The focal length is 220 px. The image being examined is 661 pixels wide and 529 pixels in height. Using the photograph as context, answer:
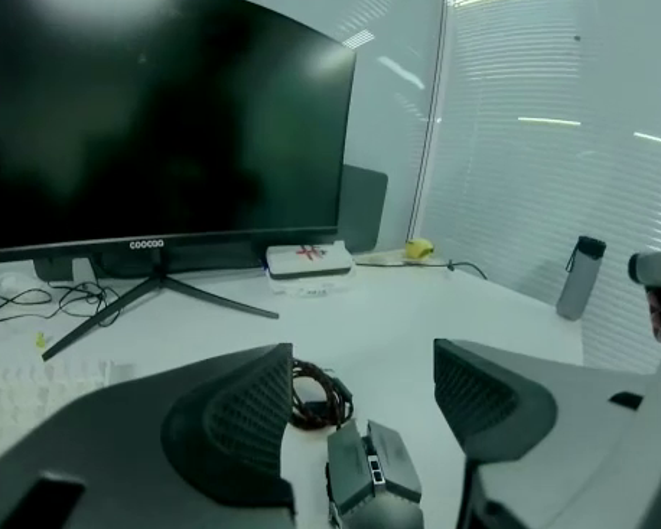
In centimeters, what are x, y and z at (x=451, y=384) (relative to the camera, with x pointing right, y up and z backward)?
(4.4, -4.7, -7.1)

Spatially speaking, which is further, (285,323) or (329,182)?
(329,182)

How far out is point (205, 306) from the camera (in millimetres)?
337

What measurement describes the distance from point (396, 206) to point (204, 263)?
23.64 inches

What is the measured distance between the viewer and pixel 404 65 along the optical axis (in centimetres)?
50.6

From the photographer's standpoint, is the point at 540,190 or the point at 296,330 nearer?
the point at 296,330

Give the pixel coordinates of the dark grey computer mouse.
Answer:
(375, 503)

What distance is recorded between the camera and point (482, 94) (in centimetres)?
48.7

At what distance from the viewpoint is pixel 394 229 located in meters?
0.76

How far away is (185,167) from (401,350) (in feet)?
1.26

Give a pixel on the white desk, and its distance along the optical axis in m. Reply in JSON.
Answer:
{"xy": [381, 322], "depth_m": 0.358}

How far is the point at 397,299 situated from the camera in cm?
43.2

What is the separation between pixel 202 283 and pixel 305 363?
0.895ft

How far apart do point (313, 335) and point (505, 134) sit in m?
0.77

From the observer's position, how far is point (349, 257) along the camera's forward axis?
448mm

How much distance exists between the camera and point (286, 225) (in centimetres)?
36.2

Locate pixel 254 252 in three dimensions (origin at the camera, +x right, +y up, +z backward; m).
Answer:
(-0.156, 0.022, -0.445)

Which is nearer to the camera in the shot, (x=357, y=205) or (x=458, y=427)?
(x=458, y=427)

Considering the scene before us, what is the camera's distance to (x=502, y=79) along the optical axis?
16.34 inches
